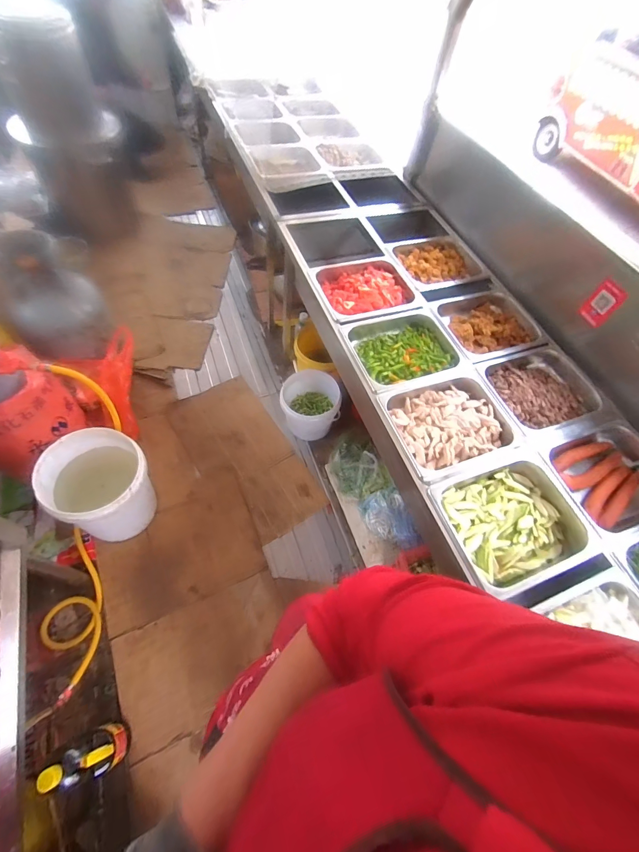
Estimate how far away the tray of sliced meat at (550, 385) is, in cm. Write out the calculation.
Edge pixels: (485, 370), (601, 410)
Physical span ~ 37.2 cm
Apparent span = sqrt((601 - 485)**2 + (410 - 370)**2) = 123 px
Focal length ~ 360 px
Depth = focal length * physical span / apparent span = 360 * 37.2 / 123 = 108.9 cm
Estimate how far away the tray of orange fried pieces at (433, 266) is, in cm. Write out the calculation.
Edge pixels: (392, 251), (485, 277)
Physical span ~ 36.3 cm
Apparent span = sqrt((485 - 392)**2 + (277 - 251)**2) = 97 px
Depth = focal length * physical span / apparent span = 360 * 36.3 / 97 = 134.7 cm
